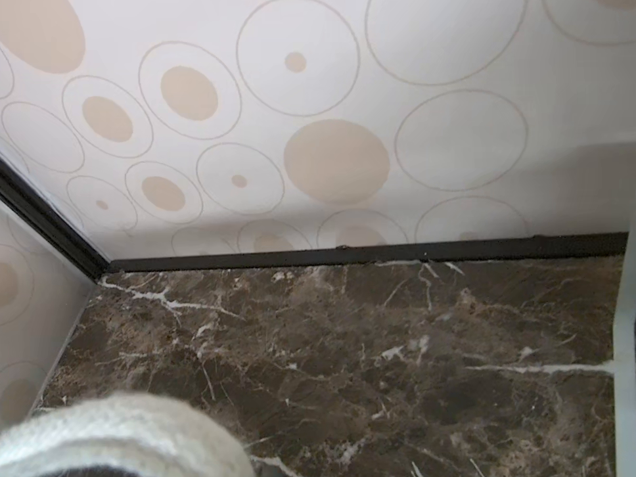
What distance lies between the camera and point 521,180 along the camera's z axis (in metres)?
0.434

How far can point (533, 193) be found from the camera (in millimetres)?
442

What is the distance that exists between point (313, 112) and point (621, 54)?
22.0cm

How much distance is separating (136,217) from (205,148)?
0.184m

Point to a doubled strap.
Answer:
(88, 433)

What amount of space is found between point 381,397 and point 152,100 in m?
0.343

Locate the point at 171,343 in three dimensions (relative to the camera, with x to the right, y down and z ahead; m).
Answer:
(-0.178, 0.119, 0.509)

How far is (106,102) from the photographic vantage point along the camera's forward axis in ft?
1.423

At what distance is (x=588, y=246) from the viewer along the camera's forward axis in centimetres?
43.5

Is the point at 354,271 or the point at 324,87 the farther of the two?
the point at 354,271

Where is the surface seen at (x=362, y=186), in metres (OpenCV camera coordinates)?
(0.042, -0.049, 0.470)

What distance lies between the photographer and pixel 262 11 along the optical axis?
34.4 cm

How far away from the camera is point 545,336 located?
0.393 m

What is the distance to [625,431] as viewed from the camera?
34.0cm

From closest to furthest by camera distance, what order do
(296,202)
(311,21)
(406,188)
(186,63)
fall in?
(311,21)
(186,63)
(406,188)
(296,202)

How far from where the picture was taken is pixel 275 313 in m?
0.488

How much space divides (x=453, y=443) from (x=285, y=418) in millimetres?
143

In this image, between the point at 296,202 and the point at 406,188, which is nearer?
the point at 406,188
